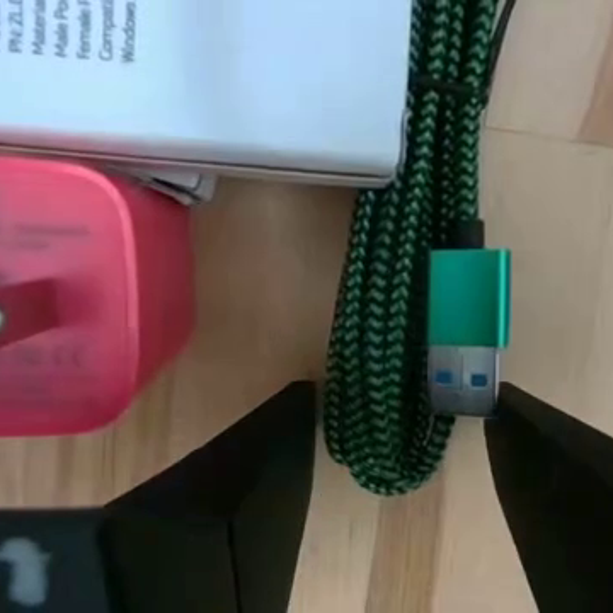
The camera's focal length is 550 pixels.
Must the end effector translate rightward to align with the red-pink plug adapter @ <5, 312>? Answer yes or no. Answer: no
